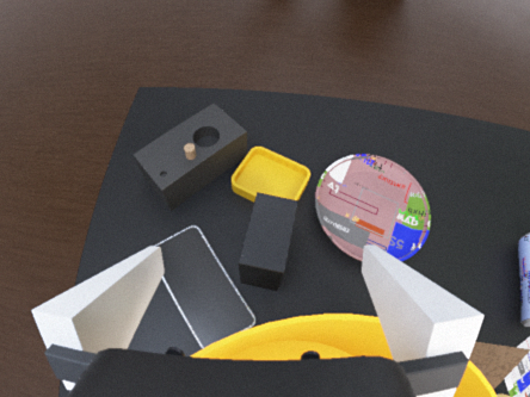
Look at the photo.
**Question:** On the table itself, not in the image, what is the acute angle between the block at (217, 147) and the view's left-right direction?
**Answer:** 43°

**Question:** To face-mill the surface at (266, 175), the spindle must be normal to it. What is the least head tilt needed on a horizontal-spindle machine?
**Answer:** 90°

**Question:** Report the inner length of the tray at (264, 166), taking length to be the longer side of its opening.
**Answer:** 0.08 metres

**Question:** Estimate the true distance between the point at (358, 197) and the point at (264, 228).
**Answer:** 0.17 metres

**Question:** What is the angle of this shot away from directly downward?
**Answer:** 29°

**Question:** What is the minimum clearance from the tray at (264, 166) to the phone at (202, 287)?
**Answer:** 0.07 metres

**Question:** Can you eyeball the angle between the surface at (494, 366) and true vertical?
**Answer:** 16°

